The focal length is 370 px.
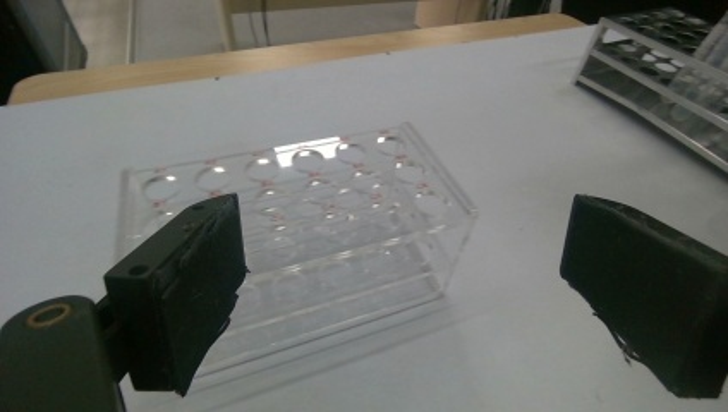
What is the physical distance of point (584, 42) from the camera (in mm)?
505

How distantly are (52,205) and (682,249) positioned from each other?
33.1 centimetres

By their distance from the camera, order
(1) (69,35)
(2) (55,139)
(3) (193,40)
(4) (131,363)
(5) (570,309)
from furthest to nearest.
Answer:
(3) (193,40)
(1) (69,35)
(2) (55,139)
(5) (570,309)
(4) (131,363)

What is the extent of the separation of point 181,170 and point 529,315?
0.690ft

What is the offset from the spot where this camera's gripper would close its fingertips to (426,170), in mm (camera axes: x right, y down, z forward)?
(23, -21, 86)

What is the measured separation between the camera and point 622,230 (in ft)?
0.259

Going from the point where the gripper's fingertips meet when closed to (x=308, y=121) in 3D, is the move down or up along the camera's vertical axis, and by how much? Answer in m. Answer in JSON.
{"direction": "up", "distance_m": 0.080}

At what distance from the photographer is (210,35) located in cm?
202.6

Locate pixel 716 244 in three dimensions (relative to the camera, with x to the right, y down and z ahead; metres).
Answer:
(0.255, 0.028, 0.267)

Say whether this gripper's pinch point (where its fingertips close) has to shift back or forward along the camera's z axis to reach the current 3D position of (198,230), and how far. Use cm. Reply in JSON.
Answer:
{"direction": "back", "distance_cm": 3.7}

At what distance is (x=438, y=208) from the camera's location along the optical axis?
0.593ft

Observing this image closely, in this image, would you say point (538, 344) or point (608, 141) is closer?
point (538, 344)

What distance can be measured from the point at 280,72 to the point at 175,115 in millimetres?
122

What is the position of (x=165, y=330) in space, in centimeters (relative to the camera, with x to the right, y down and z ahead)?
(-3.3, 2.1, 6.3)

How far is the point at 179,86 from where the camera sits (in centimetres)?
37.0

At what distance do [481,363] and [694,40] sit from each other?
37.2 cm

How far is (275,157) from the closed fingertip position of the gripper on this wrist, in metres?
0.106

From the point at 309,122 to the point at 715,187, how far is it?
35.1 cm

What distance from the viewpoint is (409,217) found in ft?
0.576

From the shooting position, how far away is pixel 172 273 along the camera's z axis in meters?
0.065

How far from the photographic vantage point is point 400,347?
0.202 metres

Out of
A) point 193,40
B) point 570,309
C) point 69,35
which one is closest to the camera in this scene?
point 570,309

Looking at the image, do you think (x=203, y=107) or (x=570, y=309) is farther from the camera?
(x=203, y=107)

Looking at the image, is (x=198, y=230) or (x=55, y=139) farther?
(x=55, y=139)

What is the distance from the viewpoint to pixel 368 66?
1.393ft

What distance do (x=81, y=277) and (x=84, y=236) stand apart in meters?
0.033

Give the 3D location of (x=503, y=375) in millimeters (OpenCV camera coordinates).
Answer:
(74, 89, 196)
